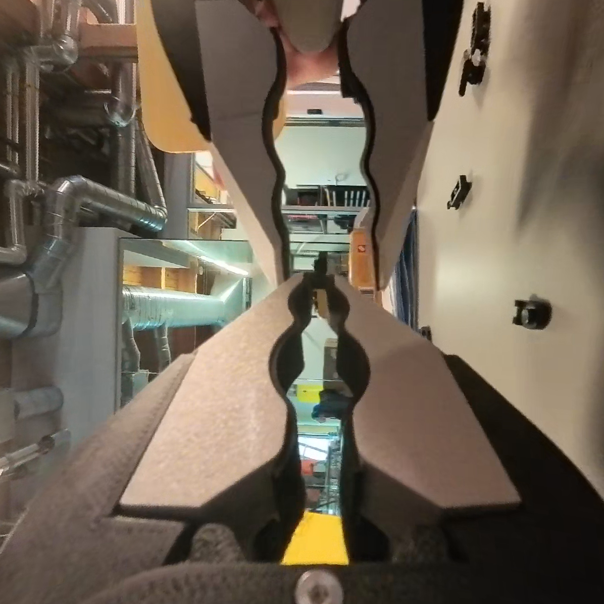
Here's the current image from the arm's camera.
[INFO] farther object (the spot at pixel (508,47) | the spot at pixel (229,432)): the spot at pixel (508,47)
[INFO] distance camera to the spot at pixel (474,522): 6 cm
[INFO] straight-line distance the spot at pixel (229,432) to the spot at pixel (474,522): 4 cm
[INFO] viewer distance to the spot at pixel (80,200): 295 cm
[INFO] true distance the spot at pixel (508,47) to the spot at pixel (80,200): 327 cm
